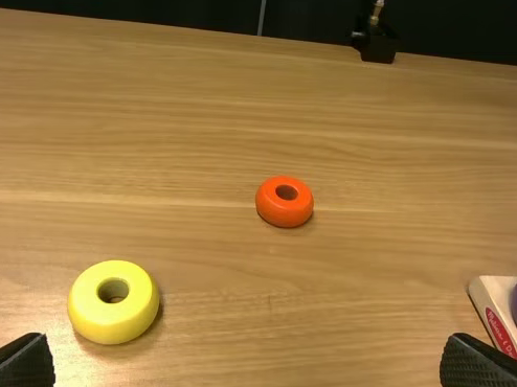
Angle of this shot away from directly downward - 50°
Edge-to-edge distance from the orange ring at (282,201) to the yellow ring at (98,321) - 10.1 cm
